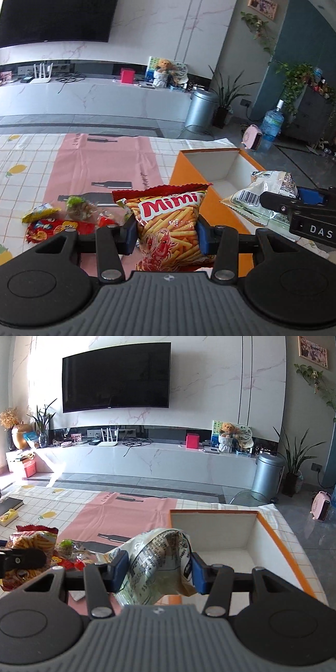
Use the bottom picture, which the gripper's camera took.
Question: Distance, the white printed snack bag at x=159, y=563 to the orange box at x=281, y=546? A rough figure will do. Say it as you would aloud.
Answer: Thirty centimetres.

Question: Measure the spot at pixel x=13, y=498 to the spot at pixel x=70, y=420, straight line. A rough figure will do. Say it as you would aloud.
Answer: One hundred sixty-nine centimetres.

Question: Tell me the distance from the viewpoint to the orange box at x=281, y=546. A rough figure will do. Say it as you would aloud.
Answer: Thirty-two centimetres.

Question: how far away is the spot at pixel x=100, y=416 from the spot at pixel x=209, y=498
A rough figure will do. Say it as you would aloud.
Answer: One hundred forty-six centimetres.

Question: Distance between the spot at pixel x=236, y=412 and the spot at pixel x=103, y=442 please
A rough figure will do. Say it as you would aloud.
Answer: One hundred forty-two centimetres.

